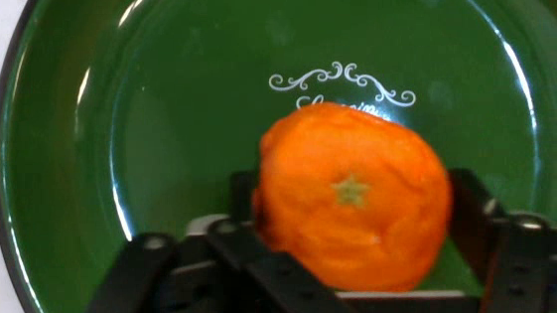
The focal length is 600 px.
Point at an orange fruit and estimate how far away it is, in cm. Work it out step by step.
Pixel: (352, 193)
Opposite edges: (260, 168), (445, 233)
Span in the image = √((445 - 260)² + (233 - 168)²) = 196 px
Real span ≈ 5.8 cm
Depth = focal length · real span / span in the image = 600 · 5.8 / 196 = 17.8 cm
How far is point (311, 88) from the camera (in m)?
0.229
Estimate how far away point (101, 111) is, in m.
0.231
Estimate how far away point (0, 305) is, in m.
0.231
